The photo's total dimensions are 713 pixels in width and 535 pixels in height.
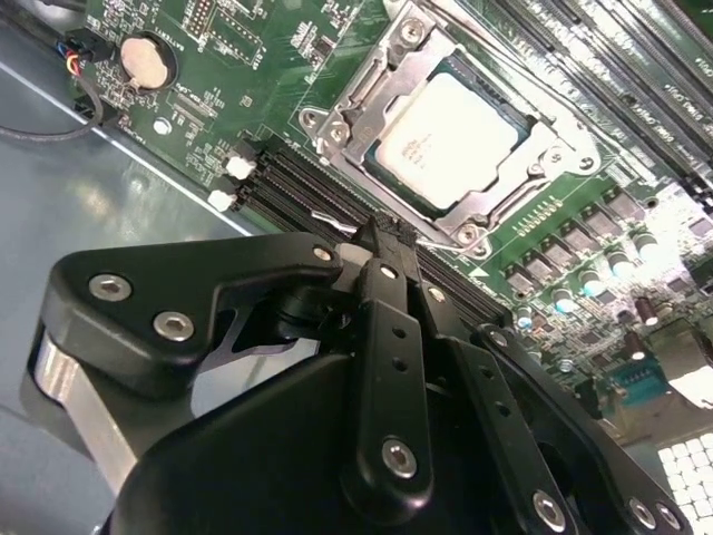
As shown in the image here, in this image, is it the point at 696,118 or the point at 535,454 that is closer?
the point at 535,454

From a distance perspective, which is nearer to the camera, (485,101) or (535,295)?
(485,101)

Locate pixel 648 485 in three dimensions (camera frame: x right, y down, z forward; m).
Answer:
(0.057, 0.043, 0.085)

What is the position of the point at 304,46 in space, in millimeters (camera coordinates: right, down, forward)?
(-19, -82, 164)

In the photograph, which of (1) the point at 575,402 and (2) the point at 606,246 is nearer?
(1) the point at 575,402

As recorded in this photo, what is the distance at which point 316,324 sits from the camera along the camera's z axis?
111mm

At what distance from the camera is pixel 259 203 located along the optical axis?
0.677ft

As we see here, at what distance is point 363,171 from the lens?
7.23 inches

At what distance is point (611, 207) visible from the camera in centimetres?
17.1

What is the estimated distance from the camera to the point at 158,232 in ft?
0.62

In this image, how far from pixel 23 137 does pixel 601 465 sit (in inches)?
8.43

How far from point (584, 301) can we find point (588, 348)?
3.1 centimetres

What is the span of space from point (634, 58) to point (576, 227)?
0.208ft

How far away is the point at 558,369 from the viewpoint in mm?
233

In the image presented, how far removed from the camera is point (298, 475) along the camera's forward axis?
6.1 cm

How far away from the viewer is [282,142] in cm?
18.8

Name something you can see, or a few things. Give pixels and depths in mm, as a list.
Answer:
- cpu cover (372, 106): 166 mm
- motherboard (223, 68): 176 mm
